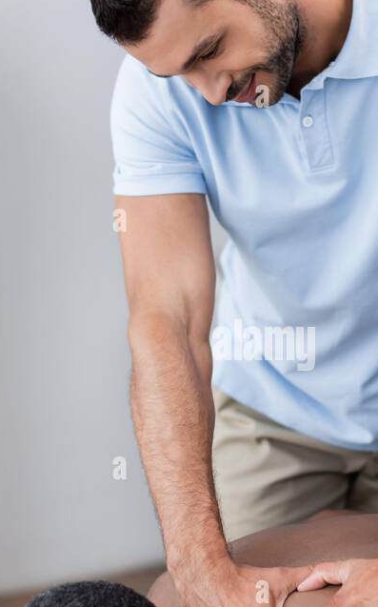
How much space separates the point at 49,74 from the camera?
3.21 m

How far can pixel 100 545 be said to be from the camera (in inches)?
136

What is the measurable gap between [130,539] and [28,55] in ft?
3.92

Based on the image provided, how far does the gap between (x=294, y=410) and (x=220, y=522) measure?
44 centimetres

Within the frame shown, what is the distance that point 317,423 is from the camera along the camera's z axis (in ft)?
6.23

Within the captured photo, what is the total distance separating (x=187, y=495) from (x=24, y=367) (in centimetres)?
177

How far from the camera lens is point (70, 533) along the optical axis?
3.40 metres

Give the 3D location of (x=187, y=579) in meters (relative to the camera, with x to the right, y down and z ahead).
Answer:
(0.00, 0.28, 1.43)

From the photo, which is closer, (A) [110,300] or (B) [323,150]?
(B) [323,150]

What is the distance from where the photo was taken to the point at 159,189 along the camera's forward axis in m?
1.79

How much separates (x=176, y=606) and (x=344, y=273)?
0.50 metres

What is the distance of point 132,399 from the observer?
173 centimetres

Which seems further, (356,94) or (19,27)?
(19,27)

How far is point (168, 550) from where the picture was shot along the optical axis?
1.50 m

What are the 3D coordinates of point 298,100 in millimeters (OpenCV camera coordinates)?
(130, -240, 1684)

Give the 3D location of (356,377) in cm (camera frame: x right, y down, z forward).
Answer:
(22, 10, 184)

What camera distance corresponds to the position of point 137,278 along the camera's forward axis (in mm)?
1799

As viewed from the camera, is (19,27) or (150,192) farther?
(19,27)

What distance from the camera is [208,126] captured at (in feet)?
5.71

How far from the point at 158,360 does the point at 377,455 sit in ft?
1.20

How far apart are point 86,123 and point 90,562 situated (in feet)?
3.47
